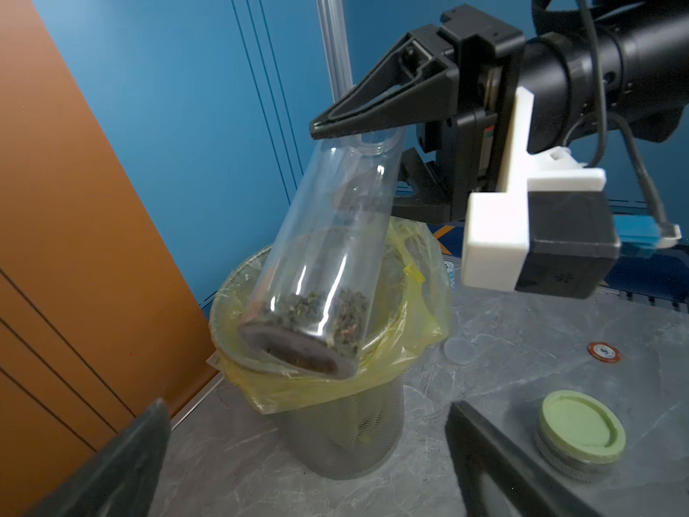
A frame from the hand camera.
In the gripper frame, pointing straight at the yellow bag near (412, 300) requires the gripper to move down.
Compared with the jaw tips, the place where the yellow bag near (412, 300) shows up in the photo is higher.
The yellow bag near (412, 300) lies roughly 22.0 cm from the fingertips.
